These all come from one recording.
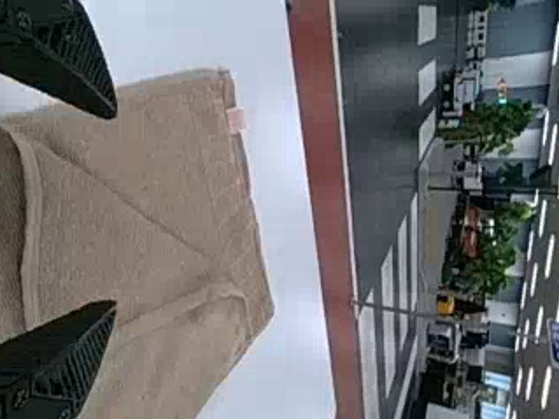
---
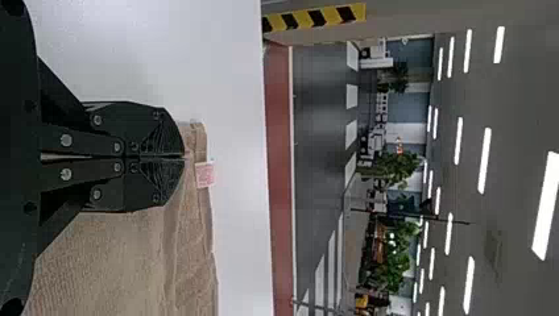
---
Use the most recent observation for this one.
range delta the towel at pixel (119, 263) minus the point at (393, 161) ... -336.6 inches
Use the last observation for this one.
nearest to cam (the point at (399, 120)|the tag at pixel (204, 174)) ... the tag at pixel (204, 174)
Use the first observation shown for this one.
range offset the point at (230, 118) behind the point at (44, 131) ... 6.7 inches
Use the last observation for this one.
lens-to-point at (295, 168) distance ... 129.5 inches
